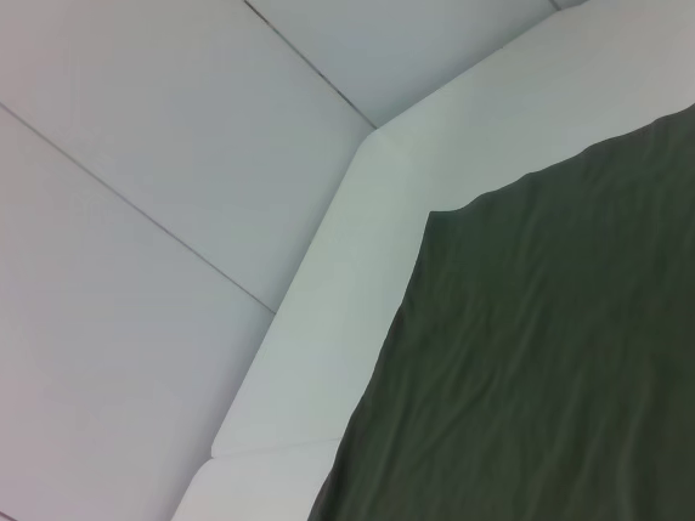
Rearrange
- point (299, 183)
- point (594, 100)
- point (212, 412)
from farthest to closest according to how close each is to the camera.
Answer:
point (299, 183) > point (212, 412) > point (594, 100)

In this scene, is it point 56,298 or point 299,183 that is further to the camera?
point 299,183

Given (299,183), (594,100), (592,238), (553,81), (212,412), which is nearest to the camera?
(592,238)

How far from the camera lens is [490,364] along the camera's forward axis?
0.570 m

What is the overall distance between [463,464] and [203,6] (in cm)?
77.4

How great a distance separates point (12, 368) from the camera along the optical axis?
81.4 centimetres

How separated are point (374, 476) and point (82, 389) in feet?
1.364

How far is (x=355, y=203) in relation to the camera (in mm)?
1028

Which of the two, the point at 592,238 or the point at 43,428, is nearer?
the point at 592,238

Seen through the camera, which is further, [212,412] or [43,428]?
[212,412]

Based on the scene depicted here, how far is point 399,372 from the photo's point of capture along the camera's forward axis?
0.663 meters

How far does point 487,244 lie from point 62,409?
50.9 centimetres

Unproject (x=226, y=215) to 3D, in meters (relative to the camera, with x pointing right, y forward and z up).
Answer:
(-0.164, 1.001, 0.061)

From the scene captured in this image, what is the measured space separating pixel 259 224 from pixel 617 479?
0.692 m

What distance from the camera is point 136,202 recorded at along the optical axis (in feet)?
3.048

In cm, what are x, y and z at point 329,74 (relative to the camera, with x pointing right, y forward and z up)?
(-2.7, 113.1, 28.5)

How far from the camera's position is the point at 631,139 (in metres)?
0.618

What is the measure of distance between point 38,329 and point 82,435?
12.9 centimetres

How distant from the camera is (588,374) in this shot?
19.16 inches

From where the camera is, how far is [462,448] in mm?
535

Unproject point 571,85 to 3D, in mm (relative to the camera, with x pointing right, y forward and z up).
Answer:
(230, 759, 180)

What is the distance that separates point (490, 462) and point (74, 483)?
52.7 centimetres

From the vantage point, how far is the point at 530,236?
64.1 cm
